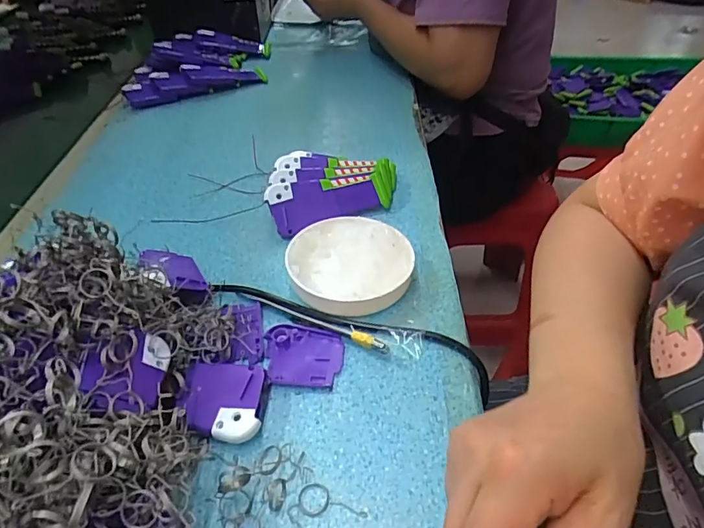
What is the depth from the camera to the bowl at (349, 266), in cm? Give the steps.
Opposite edges: (284, 265), (414, 265)
Physical size across the view ≈ 11.2 cm
Apparent size = 414 − 284 = 130 px
Focal length ≈ 490 px
Depth = focal length × physical size ÷ apparent size = 490 × 11.2 ÷ 130 = 42.2 cm
